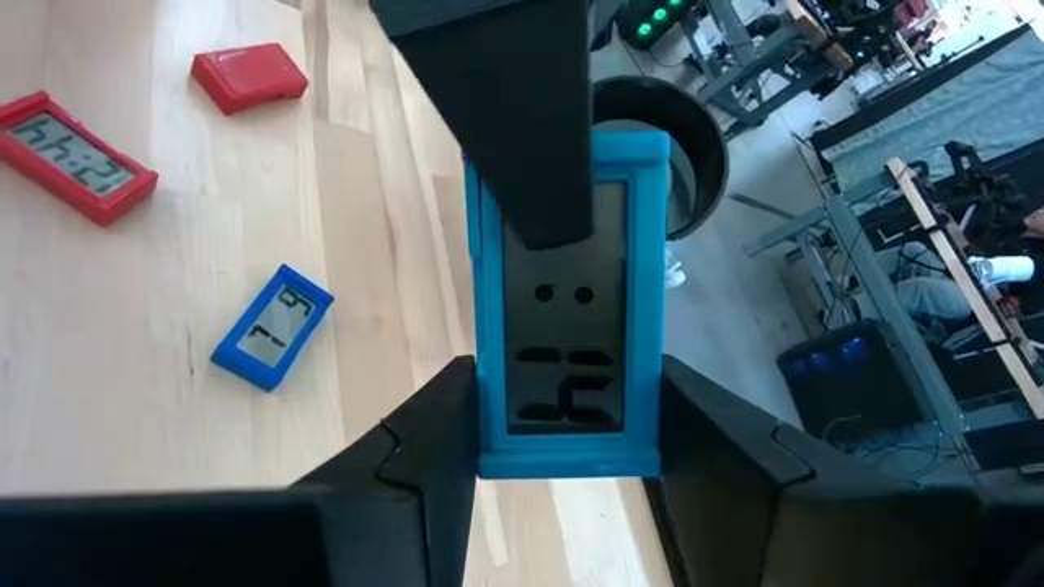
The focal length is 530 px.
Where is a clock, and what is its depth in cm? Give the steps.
Location: (53, 149)
Endpoints: (48, 188), (89, 131)
Size in pixels = √((89 − 48)² + (188 − 131)²) = 70 px
True size ≈ 3.4 cm
Depth = focal length × true size ÷ size in pixels = 530 × 3.4 ÷ 70 = 25.7 cm
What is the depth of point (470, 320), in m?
0.387
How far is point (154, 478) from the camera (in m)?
0.231
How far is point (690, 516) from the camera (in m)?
0.084
